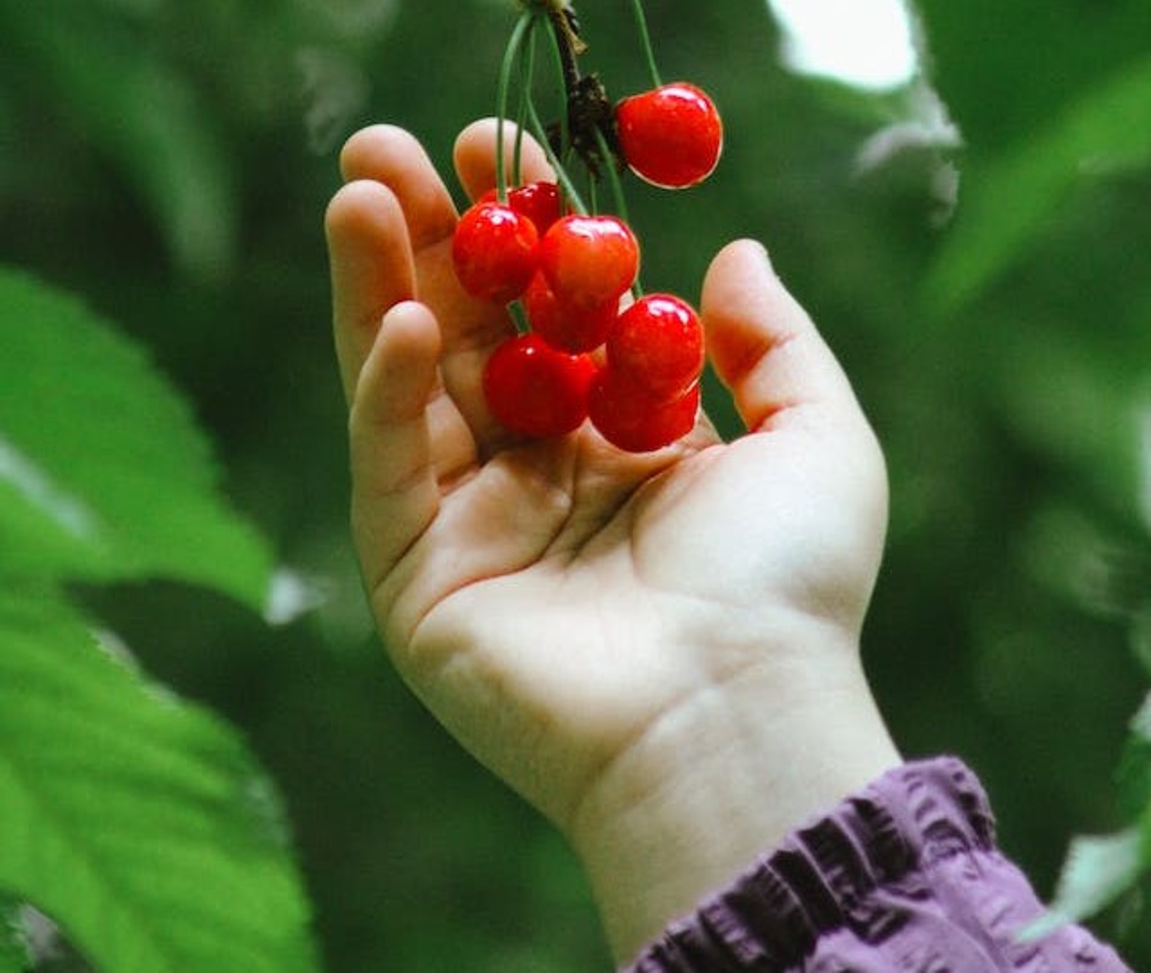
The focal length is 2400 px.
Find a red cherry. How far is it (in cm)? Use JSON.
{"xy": [536, 387], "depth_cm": 36.9}
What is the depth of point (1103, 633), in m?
0.531
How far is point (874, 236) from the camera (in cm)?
49.0
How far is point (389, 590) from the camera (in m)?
0.387
